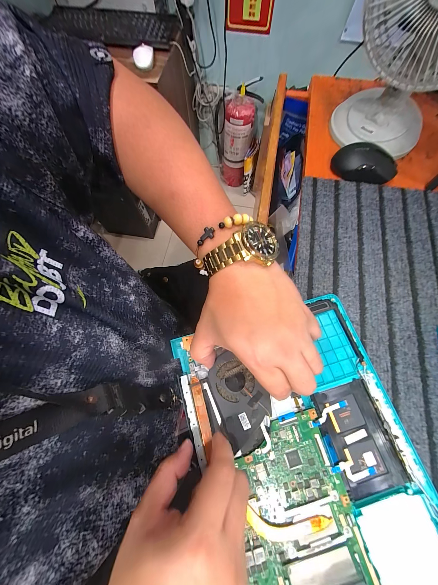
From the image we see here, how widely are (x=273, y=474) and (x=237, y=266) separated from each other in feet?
0.727

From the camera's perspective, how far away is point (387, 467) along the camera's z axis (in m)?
0.229

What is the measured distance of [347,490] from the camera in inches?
8.74

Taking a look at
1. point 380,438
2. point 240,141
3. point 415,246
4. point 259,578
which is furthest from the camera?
point 240,141

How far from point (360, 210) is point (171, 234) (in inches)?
40.97

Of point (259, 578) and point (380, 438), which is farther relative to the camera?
point (380, 438)

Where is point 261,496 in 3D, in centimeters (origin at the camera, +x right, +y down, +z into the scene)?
(4.3, 20.9, 21.9)

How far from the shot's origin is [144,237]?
4.040ft

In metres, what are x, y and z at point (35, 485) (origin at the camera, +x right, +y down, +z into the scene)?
(-0.141, 0.149, 0.165)

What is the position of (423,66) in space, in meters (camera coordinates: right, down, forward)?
(0.270, -0.299, 0.282)

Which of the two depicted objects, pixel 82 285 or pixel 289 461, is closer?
pixel 82 285

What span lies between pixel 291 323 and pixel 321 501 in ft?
0.623

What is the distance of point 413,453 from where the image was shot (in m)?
0.234

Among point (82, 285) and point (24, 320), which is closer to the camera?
point (24, 320)

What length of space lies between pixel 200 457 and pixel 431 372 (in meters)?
0.296

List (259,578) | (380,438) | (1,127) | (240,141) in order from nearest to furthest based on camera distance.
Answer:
1. (1,127)
2. (259,578)
3. (380,438)
4. (240,141)

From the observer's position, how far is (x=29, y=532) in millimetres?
154

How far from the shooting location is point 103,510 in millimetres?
208

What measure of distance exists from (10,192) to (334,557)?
0.411m

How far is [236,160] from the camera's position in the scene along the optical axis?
48.55 inches

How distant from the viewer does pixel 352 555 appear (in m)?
0.203

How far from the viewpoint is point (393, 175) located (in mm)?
355

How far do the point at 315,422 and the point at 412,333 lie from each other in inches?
7.01
